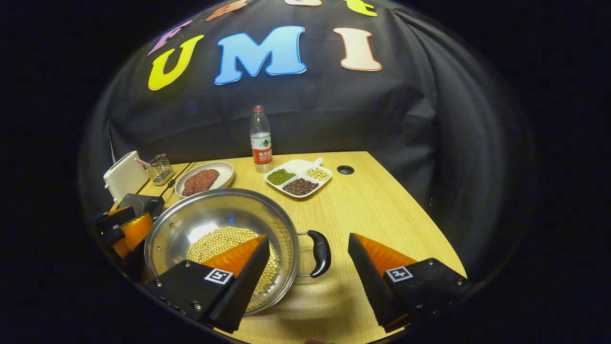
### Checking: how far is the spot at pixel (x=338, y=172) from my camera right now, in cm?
45.2 cm.

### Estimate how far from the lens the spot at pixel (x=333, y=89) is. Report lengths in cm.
45.4 cm.

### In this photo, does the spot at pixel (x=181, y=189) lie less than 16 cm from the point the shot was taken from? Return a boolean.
False

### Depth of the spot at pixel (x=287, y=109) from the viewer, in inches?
19.4 in.

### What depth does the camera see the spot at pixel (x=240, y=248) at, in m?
0.109 m.

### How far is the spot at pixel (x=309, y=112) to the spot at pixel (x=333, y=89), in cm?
13.1 cm.

